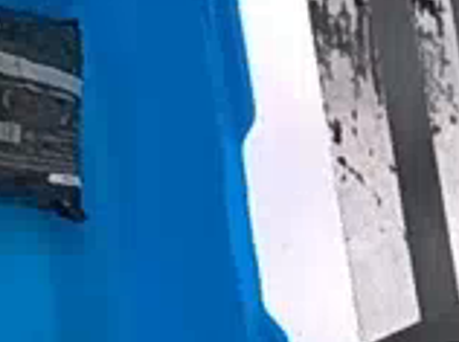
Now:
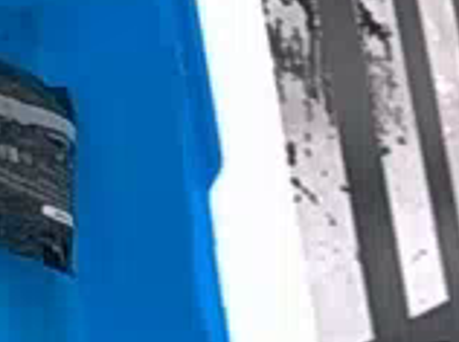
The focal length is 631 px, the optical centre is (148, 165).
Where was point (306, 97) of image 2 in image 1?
[353, 74]
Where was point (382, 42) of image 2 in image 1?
[433, 17]
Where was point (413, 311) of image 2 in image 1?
out of view
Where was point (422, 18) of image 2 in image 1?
out of view
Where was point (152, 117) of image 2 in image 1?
[184, 69]
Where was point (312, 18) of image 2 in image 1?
out of view
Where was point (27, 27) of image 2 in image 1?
out of view
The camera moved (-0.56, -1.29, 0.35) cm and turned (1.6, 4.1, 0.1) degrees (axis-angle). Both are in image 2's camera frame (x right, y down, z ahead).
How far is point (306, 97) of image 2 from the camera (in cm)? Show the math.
Same point in image 1: (353, 74)
Lens distortion: small
Without the rotation = (353, 74) rotated by (-1.6, -4.1, -0.1) degrees = (303, 93)
Disparity in y = 93 − 97 = -4 px, too small to triangulate
Depth ≈ 205.7 cm
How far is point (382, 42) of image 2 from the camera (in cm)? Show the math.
Same point in image 1: (433, 17)
Lens distortion: small
Without the rotation = (433, 17) rotated by (-1.6, -4.1, -0.1) degrees = (379, 39)
Disparity in x = 379 − 382 = -3 px, too small to triangulate
Depth ≈ 259.8 cm
